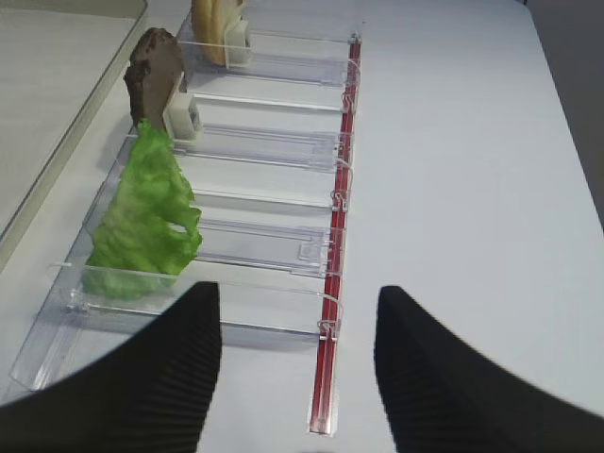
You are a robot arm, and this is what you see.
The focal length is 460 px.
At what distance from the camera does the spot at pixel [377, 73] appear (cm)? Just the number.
46.7

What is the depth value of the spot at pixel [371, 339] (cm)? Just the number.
29.7

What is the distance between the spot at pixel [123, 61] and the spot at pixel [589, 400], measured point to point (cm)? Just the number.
47.6

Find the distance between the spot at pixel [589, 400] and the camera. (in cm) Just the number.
27.8

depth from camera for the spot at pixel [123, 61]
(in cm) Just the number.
46.3

